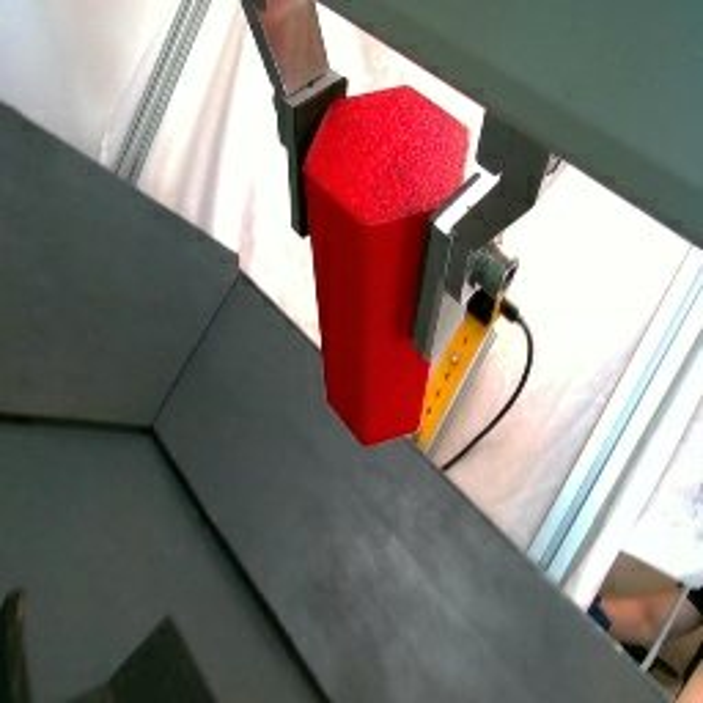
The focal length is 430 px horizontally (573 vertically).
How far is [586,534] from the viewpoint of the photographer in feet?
1.445

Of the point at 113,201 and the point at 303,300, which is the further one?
the point at 303,300

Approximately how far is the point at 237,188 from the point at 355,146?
717 millimetres

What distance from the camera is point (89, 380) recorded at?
1.353 ft

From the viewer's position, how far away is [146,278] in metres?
0.482

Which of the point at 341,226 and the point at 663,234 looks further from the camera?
the point at 663,234

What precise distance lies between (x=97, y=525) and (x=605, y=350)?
53.2 cm

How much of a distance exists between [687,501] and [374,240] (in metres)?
0.443

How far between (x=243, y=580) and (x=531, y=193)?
37.8cm

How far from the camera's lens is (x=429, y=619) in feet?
1.228

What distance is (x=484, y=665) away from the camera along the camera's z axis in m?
0.356

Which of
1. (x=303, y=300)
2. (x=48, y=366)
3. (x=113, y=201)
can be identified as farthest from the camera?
(x=303, y=300)

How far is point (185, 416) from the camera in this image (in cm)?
48.0

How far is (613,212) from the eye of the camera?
515mm

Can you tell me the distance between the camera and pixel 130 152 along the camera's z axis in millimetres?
891

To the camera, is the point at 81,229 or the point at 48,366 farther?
the point at 81,229

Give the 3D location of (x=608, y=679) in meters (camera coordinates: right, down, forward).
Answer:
(0.222, 0.204, 0.356)

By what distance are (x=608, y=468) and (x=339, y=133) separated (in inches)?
17.35

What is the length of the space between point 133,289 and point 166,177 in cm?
49.6

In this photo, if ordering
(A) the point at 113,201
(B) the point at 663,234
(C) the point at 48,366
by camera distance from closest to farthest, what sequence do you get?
(C) the point at 48,366, (A) the point at 113,201, (B) the point at 663,234

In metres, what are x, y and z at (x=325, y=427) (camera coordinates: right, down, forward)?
(-0.020, 0.061, 0.481)

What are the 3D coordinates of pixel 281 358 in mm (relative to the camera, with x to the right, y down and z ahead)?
(-76, 4, 533)

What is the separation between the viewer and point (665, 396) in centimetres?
43.6
